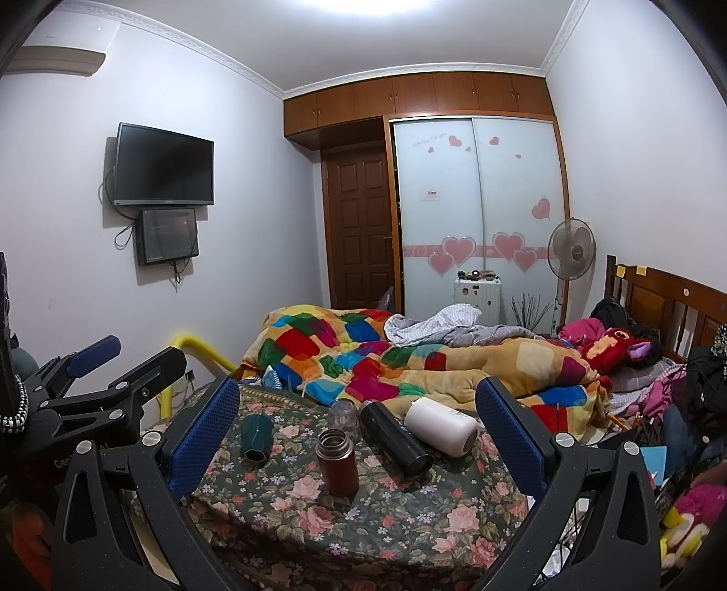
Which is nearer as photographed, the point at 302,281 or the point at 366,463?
the point at 366,463

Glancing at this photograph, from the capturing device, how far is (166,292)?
132.0 cm

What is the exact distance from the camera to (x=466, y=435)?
0.422m

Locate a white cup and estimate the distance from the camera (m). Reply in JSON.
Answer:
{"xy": [440, 425], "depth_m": 0.456}

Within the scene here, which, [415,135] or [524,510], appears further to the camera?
[415,135]

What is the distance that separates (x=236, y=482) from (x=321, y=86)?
2.955m

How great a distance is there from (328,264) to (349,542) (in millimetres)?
3079

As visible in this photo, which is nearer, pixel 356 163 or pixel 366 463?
pixel 366 463

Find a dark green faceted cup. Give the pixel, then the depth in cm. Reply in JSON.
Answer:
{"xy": [257, 439], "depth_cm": 48.5}

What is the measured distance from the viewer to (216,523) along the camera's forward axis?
34.8 cm

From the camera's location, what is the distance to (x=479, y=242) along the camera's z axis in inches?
83.53

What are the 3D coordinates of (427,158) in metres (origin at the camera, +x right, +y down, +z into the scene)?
(0.613, -1.198, 2.098)

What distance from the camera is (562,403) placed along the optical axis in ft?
1.931

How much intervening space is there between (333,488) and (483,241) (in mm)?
2187

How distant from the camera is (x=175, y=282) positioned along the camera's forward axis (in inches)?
54.43

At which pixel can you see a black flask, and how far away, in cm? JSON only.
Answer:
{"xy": [395, 439], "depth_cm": 45.6}

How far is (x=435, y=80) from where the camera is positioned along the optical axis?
5.989 feet

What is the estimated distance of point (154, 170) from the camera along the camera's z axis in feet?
3.542

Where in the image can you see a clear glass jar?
(343, 414)

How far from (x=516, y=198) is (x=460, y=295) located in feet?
3.201

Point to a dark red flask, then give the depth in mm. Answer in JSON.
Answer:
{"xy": [336, 464], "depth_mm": 367}

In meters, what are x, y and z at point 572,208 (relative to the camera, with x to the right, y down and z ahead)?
(1.796, -0.761, 1.707)
